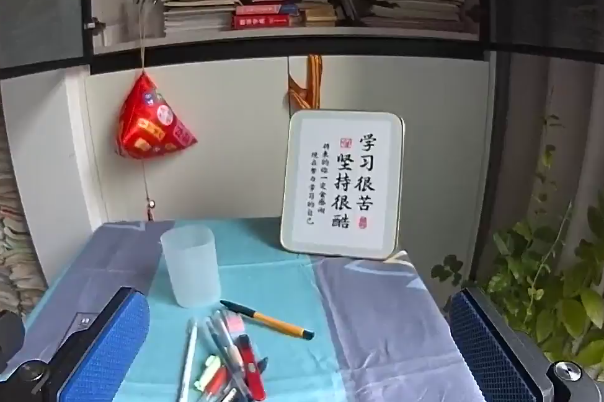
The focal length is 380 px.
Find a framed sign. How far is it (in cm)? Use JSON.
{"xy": [343, 157], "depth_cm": 62.5}
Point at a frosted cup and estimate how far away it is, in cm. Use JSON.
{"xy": [181, 251], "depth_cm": 45.8}
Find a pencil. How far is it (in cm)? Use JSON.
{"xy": [284, 327], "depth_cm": 44.4}
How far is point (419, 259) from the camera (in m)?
1.066
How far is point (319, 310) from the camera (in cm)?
48.7
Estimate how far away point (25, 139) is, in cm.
81.6
